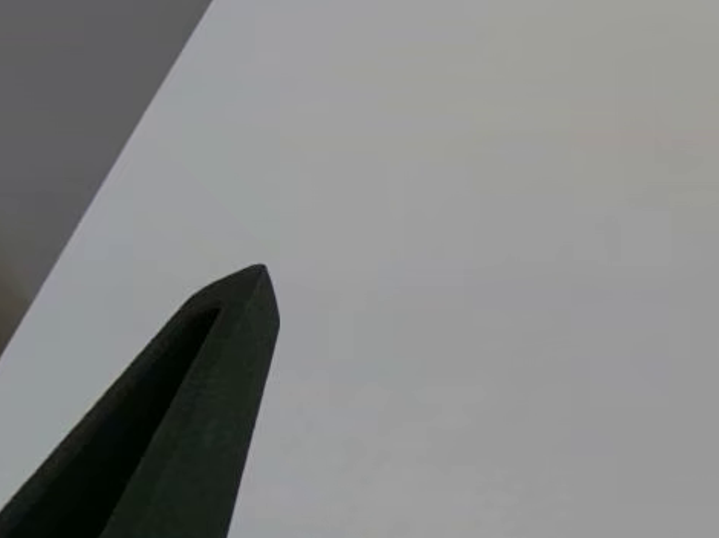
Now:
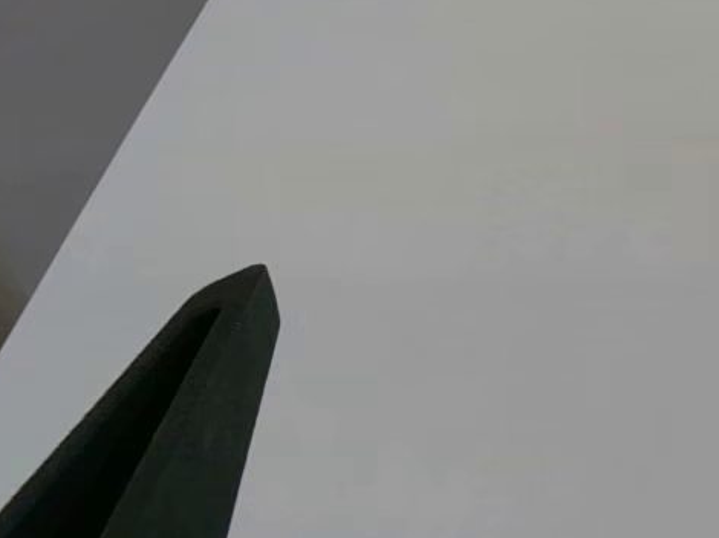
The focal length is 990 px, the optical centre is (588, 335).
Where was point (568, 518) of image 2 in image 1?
[568, 516]
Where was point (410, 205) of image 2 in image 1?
[411, 206]
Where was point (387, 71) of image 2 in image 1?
[388, 72]
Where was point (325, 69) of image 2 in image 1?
[326, 71]
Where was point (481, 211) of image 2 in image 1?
[481, 212]
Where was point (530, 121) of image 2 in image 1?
[530, 122]
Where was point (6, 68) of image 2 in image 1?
[9, 70]
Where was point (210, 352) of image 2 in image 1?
on the gripper
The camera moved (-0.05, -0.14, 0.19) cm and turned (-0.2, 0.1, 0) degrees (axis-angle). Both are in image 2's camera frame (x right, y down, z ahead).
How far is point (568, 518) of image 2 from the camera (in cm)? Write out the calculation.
Same point in image 1: (568, 516)
Lens distortion: small
Without the rotation = (568, 516) rotated by (0.2, -0.1, 0) degrees = (566, 512)
Disparity in y = 512 - 518 = -6 px, too small to triangulate
Depth ≈ 31.1 cm
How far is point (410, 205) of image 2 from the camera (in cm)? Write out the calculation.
Same point in image 1: (411, 206)
Lens distortion: small
Without the rotation = (411, 206) rotated by (0.2, -0.1, 0) degrees = (409, 202)
Disparity in y = 202 - 205 = -3 px, too small to triangulate
Depth ≈ 41.4 cm
